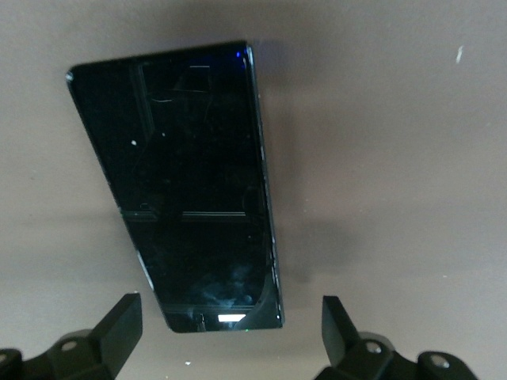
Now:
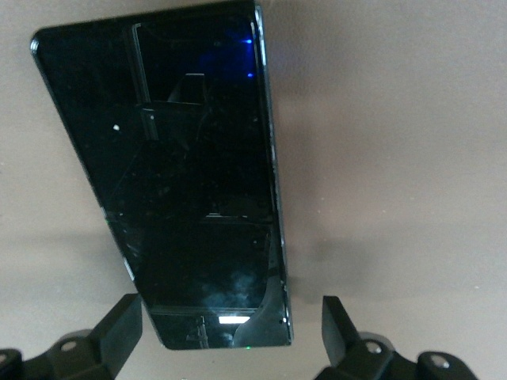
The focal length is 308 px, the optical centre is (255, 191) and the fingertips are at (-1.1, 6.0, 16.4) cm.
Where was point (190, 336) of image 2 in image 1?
[194, 319]
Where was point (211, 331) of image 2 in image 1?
[213, 313]
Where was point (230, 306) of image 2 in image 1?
[228, 293]
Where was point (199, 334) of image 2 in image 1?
[202, 317]
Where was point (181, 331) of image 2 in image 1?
[186, 314]
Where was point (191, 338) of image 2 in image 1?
[195, 321]
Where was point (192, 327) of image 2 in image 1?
[196, 310]
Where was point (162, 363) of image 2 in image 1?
[168, 346]
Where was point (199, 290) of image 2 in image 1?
[202, 279]
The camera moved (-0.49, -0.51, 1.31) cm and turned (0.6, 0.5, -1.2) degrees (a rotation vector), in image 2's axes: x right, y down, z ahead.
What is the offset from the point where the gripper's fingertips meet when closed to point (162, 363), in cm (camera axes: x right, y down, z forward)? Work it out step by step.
Same point in image 1: (168, 346)
Lens distortion: small, but the point shifts too little to triangulate reliably
Estimated depth ≈ 20.3 cm
Right of the camera ≈ -6.2 cm
Down from the camera ≈ 11.5 cm
From the fingertips = (right, down, depth) − fingertips = (-6.2, 11.5, 20.3) − (-1.1, 6.0, 16.4) = (-5.1, 5.5, 3.9) cm
Between the fingers? no
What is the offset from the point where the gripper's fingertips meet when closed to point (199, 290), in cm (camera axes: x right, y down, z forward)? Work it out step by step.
Same point in image 1: (202, 279)
Lens distortion: small
Without the rotation = (202, 279) rotated by (-0.6, -0.5, 1.2) degrees = (197, 281)
Shift in y = 281 − 290 = -9 px, too small to triangulate
Estimated depth ≈ 14.0 cm
Right of the camera = (x − centre x) × depth ÷ focal length = (199 − 255) × 14.0 ÷ 308 = -2.5 cm
Down from the camera = (y − centre y) × depth ÷ focal length = (290 − 191) × 14.0 ÷ 308 = 4.5 cm
From the fingertips = (right, down, depth) − fingertips = (-2.5, 4.5, 14.0) − (-1.1, 6.0, 16.4) = (-1.4, -1.5, -2.4) cm
Between the fingers? maybe
